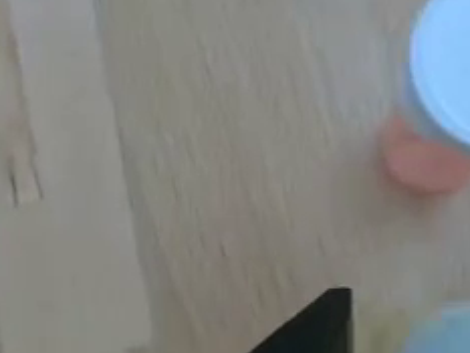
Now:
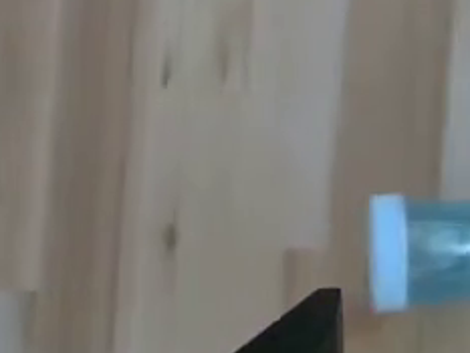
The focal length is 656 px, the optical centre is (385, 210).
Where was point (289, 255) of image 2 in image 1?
out of view
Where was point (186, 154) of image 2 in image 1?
out of view
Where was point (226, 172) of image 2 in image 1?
[43, 288]
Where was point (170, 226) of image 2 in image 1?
out of view
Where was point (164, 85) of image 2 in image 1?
out of view
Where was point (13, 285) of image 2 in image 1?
out of view
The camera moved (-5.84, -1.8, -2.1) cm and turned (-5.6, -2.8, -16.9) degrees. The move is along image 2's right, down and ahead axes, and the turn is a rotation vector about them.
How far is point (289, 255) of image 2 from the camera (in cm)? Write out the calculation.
Match in image 1: out of view, so can't triangulate
Depth: about 31.1 cm
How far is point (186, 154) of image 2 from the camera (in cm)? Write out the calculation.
Match in image 1: out of view, so can't triangulate
Depth: about 30.6 cm
